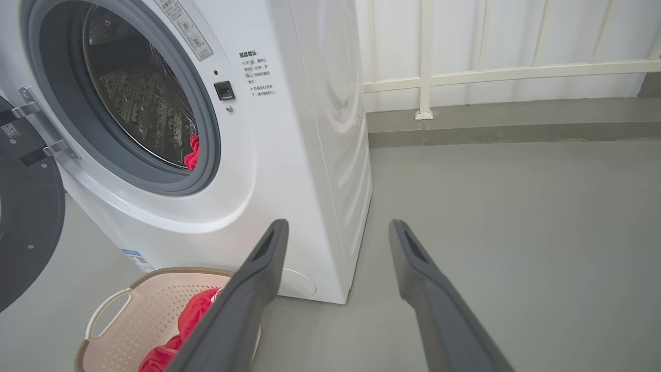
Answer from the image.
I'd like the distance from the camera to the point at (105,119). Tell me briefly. Relative to the camera, the point at (105,119) sits at a depth of 44.6 cm.
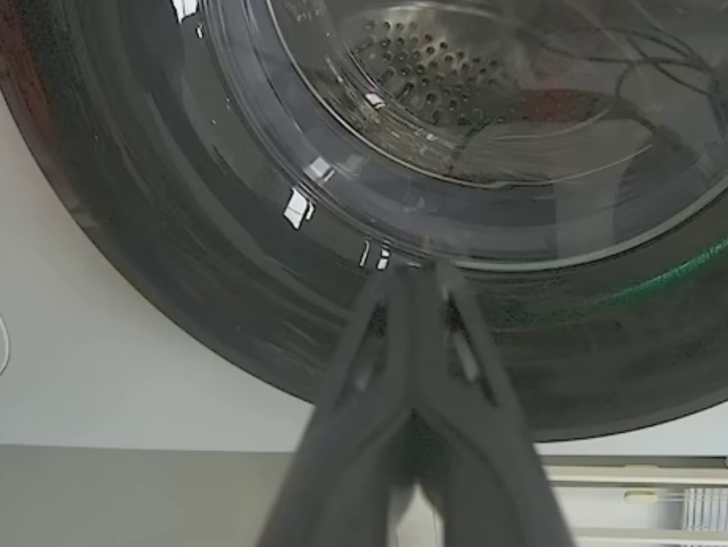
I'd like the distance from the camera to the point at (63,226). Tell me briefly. Relative to the camera, the point at (63,226) sits at a depth of 44.2 cm.
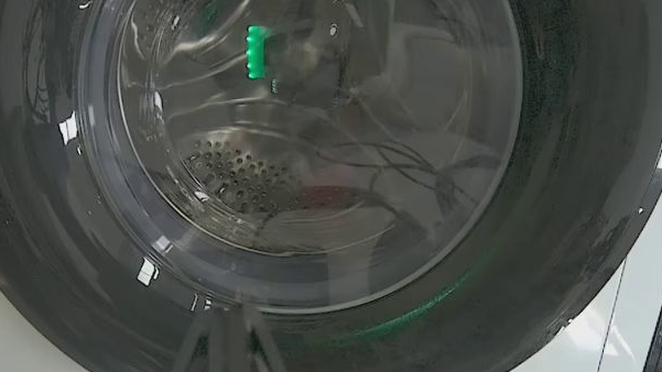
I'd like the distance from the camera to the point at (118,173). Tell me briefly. Relative to the camera, the point at (118,173) sits at a depth of 37.4 cm.
